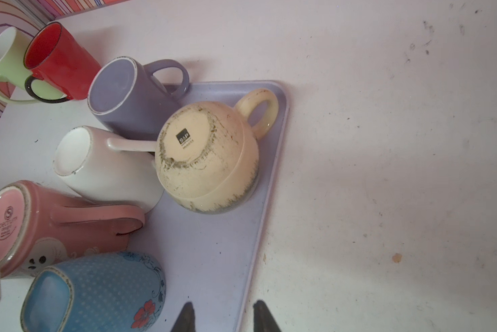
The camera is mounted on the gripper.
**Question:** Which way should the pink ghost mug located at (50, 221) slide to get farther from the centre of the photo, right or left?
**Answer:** left

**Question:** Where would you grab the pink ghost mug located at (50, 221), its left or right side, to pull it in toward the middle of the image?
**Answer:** right

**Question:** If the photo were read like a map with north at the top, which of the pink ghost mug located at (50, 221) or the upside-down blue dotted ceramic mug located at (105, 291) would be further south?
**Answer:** the upside-down blue dotted ceramic mug

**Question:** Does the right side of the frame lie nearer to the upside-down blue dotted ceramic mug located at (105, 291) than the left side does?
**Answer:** no

